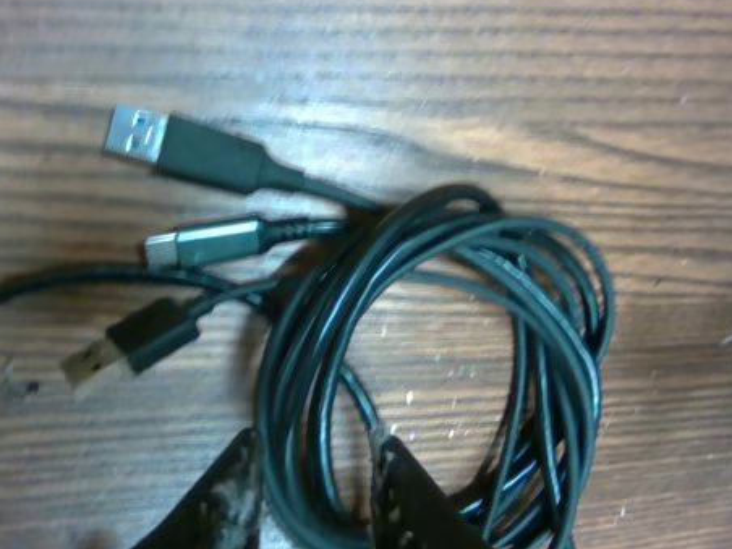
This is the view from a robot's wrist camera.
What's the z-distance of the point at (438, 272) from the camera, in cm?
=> 15.7 cm
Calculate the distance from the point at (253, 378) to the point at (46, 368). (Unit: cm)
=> 5.3 cm
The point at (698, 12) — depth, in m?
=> 0.186 m
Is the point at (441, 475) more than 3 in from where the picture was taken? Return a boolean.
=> True
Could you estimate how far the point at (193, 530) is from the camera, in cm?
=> 5.9 cm
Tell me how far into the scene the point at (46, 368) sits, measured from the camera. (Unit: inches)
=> 4.9 in
